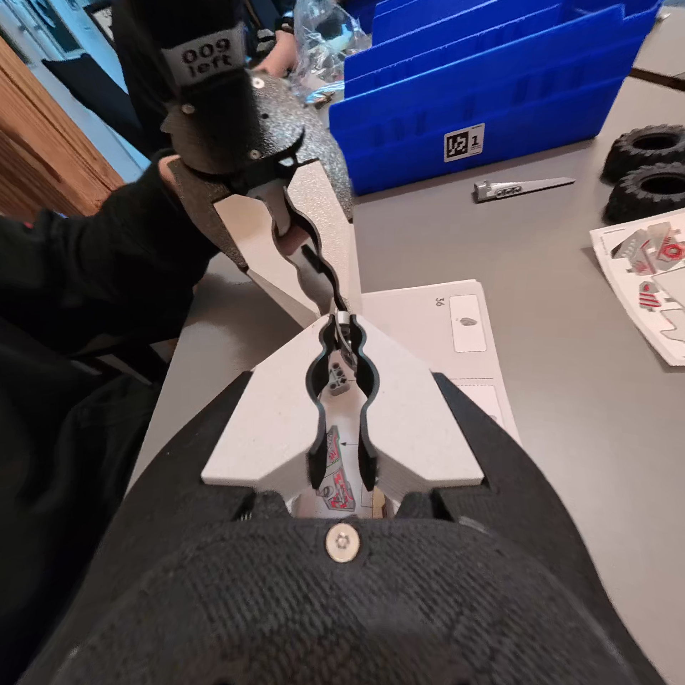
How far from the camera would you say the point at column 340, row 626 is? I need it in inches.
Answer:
It's about 1.6in away.
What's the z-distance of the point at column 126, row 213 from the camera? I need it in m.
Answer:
The camera is 0.248m from the point at column 126, row 213.
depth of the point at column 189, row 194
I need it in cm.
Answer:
It's 15.4cm away.
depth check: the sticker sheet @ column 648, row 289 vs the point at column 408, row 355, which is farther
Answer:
The farther one is the sticker sheet @ column 648, row 289.
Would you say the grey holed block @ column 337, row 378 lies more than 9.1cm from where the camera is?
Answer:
yes
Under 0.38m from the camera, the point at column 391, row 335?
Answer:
yes
